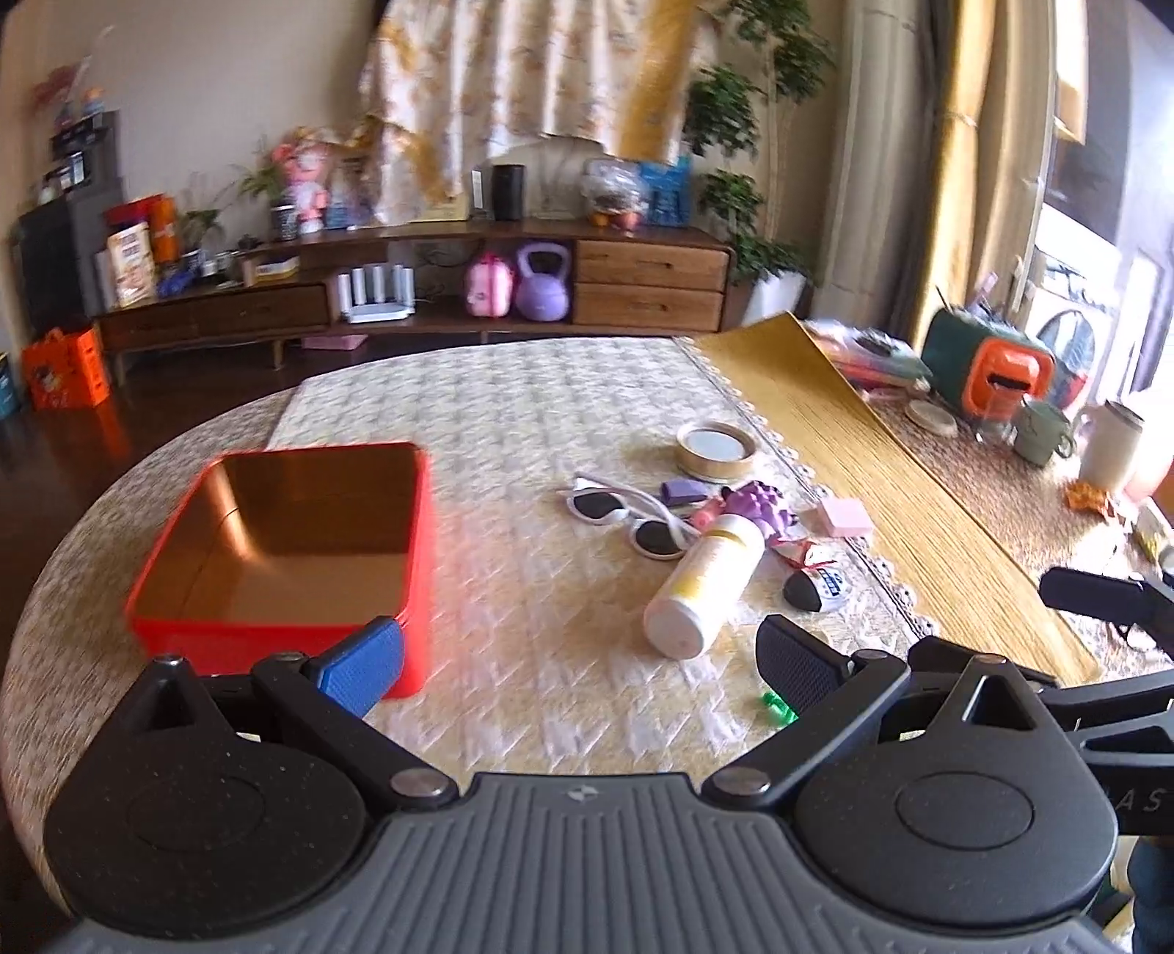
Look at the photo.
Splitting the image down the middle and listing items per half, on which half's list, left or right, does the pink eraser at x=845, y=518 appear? Right.
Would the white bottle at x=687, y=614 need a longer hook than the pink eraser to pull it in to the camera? No.
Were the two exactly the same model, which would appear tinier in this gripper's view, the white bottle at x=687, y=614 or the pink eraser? The pink eraser.
